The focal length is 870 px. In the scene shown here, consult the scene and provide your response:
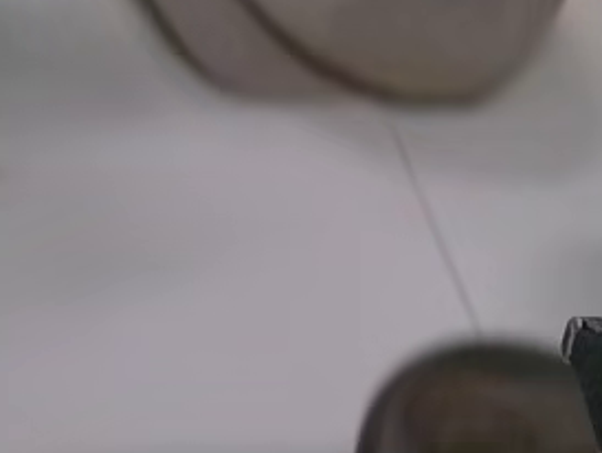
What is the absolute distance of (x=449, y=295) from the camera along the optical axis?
369 mm

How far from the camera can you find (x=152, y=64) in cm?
38.5

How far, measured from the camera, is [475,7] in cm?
44.4

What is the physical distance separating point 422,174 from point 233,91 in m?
0.092

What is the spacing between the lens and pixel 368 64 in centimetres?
42.1

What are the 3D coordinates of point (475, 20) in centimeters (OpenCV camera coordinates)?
(8.1, -9.7, 44.5)

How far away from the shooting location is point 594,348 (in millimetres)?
105

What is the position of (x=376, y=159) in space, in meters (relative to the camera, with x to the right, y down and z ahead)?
(0.032, -0.029, 0.403)

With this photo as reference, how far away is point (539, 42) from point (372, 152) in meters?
0.137

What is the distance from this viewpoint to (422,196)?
15.71 inches

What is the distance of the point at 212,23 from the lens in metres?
0.410

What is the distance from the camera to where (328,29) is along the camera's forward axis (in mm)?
411

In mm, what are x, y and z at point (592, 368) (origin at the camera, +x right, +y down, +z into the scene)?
(33, 16, 105)

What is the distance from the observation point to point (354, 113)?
0.418 meters
